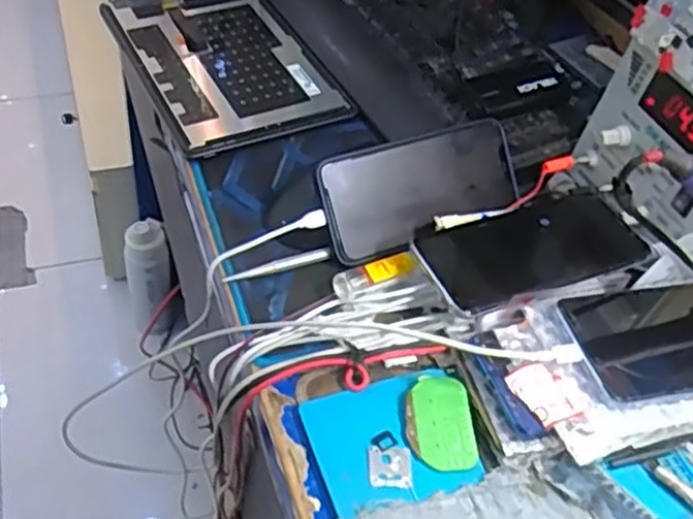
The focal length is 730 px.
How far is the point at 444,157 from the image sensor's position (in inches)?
22.30

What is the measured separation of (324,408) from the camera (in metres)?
0.460

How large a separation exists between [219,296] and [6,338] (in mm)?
1210

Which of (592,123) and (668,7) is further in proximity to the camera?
(592,123)

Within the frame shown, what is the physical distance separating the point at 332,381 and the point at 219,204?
0.188m

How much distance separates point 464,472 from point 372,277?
0.487 feet

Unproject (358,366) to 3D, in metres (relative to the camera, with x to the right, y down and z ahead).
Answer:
(0.007, 0.069, 0.473)

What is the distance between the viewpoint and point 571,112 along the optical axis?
0.658 meters

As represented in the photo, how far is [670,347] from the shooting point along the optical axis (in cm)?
54.1

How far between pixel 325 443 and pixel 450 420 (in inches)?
3.08

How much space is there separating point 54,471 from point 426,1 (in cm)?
138.9

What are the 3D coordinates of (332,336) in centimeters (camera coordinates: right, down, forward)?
(-1.1, 5.2, 48.7)

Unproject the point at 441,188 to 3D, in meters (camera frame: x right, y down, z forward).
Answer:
(0.071, -0.055, 0.565)

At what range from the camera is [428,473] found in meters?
0.435

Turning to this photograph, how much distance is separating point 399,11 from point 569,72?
0.178 meters

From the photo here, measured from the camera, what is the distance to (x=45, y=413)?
1.605 meters

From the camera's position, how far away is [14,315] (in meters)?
1.540

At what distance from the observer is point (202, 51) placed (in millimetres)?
703

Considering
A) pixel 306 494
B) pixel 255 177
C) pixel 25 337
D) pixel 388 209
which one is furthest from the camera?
pixel 25 337

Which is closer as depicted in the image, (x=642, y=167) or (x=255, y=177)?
(x=642, y=167)

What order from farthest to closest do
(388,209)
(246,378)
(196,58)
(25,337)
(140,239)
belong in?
(25,337) → (140,239) → (196,58) → (388,209) → (246,378)

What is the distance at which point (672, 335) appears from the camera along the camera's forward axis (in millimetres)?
542

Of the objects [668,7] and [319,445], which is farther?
[668,7]
